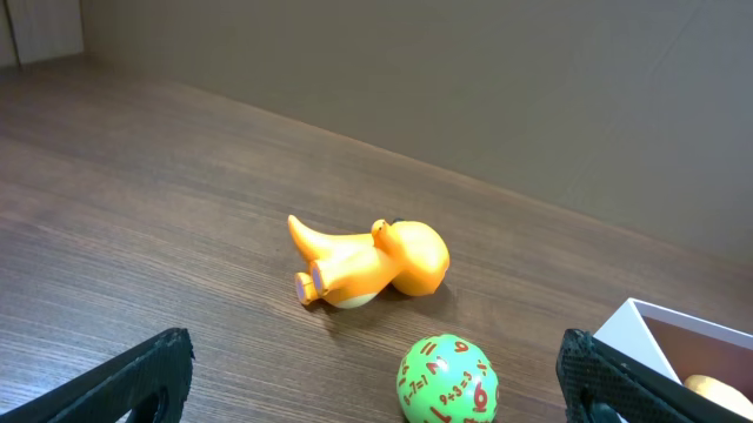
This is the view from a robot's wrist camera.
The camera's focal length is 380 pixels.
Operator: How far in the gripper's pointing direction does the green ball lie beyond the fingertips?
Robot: 83 mm.
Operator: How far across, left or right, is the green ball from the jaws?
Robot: 42 mm right.
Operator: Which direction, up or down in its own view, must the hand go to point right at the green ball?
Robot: Down.
